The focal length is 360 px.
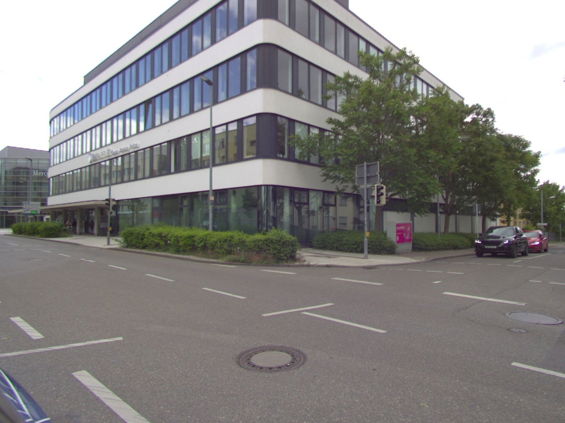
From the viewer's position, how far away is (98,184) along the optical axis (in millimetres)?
35551

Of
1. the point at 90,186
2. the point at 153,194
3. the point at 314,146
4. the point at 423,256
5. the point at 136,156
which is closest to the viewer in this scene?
the point at 423,256

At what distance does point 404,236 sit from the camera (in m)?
19.0

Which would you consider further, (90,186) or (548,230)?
(548,230)

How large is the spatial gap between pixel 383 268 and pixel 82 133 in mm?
37847

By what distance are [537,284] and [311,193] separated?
13.8m

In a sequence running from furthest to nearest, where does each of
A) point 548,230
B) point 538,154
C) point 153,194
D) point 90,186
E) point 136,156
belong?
point 548,230 > point 538,154 > point 90,186 > point 136,156 > point 153,194

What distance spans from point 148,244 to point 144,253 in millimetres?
1394

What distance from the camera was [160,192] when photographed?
26613 millimetres

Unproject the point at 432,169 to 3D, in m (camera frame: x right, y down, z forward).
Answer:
(9.34, -2.56, 22.00)

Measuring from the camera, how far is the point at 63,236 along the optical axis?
34.2 m

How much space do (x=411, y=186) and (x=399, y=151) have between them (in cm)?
188

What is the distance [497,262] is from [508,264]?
0.76m

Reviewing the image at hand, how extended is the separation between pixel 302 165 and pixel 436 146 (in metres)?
8.05

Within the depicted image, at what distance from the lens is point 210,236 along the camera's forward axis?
15.8m

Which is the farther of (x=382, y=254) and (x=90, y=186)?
(x=90, y=186)

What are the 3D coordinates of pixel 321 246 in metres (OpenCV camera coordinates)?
(2.21, 1.90, 20.25)

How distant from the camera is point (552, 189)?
176ft

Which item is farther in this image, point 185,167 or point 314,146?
point 185,167

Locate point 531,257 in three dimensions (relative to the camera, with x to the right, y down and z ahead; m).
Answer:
(12.79, 2.30, 17.94)

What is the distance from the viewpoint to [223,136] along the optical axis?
2265 cm

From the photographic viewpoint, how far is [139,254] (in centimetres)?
1805

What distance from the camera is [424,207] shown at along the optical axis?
1918 cm
